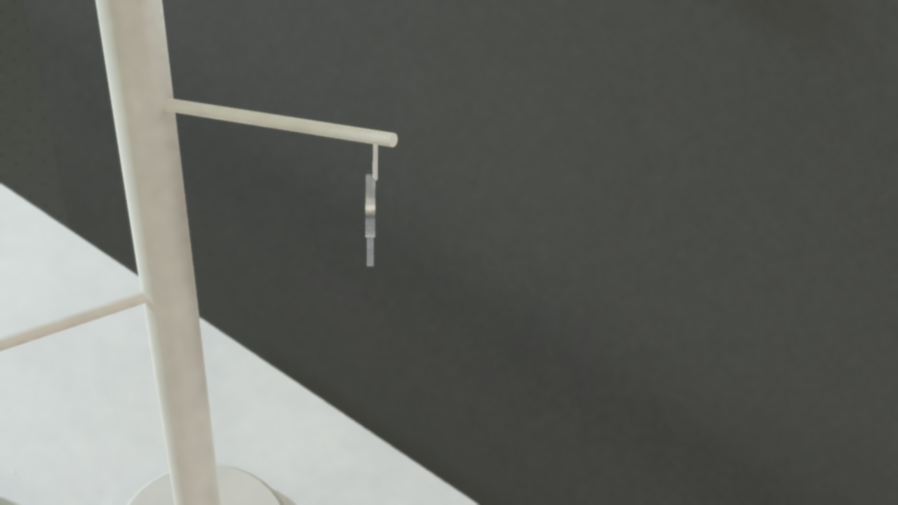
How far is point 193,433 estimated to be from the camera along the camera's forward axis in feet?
3.287

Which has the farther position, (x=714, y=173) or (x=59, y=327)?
(x=714, y=173)

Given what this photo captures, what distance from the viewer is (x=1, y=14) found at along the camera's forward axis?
8.413ft

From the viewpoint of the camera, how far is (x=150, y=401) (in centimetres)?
118.7

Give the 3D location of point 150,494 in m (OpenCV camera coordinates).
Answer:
(-0.175, 0.142, 1.131)

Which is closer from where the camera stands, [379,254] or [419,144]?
[419,144]

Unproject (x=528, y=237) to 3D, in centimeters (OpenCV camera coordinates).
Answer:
(4.8, -0.9, 115.4)

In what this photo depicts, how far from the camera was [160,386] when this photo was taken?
3.188 feet

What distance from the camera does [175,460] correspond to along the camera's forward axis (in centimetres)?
102.5

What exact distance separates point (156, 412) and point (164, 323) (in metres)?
0.272

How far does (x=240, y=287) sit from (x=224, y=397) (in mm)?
259

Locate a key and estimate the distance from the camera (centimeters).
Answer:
(370, 215), 76.4 centimeters

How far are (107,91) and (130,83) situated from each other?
598 mm

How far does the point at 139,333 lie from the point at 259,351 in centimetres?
28.2

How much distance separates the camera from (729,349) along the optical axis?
1099 millimetres

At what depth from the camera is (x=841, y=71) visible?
898 millimetres

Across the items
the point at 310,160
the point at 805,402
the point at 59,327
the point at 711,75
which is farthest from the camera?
the point at 310,160

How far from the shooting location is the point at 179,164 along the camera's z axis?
0.845 meters
